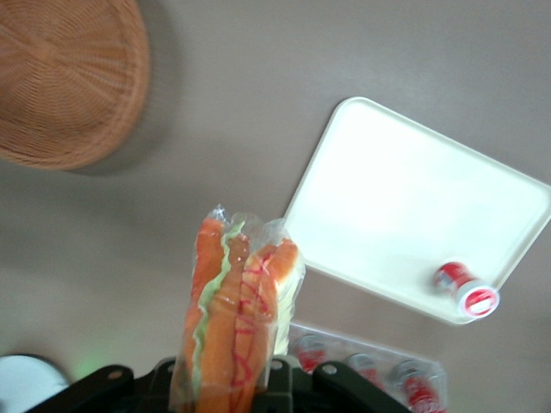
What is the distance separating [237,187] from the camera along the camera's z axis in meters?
0.50

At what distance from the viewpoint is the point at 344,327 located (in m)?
0.58

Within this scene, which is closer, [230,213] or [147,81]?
[147,81]

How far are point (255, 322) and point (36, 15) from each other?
0.52m

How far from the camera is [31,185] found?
1.636 feet

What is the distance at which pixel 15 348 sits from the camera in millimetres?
585

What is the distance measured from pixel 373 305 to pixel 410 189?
206 mm

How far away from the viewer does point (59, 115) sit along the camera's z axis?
45.6cm

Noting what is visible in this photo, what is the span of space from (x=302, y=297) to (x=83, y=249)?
362 mm

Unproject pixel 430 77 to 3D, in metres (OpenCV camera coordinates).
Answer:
(0.211, -0.183, 0.458)

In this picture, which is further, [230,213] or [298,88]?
[230,213]

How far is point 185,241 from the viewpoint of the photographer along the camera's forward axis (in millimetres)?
528

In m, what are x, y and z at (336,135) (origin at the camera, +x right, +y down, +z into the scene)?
(0.084, -0.108, 0.479)

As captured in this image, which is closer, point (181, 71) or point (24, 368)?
point (181, 71)

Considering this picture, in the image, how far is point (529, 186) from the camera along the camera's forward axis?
504mm

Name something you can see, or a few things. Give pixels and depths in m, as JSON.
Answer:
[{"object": "sandwich", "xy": [237, 319], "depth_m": 0.111}]

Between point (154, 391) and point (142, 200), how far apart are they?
0.45 meters

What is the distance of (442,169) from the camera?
49.6 cm
